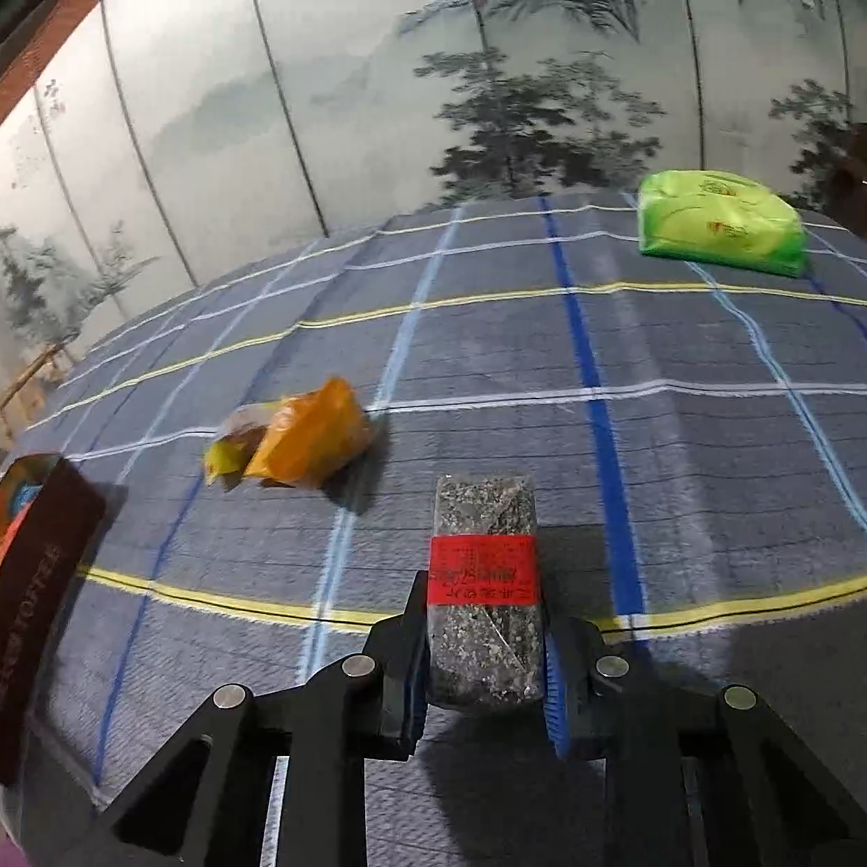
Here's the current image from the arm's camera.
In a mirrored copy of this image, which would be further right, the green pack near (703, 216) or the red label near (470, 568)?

the red label

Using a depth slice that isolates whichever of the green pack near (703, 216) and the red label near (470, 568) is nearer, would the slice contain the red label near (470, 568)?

yes

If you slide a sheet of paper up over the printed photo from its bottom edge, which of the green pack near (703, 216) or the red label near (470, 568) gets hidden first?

the red label

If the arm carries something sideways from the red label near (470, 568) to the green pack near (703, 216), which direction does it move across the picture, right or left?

right

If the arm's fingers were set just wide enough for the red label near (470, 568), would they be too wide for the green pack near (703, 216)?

no

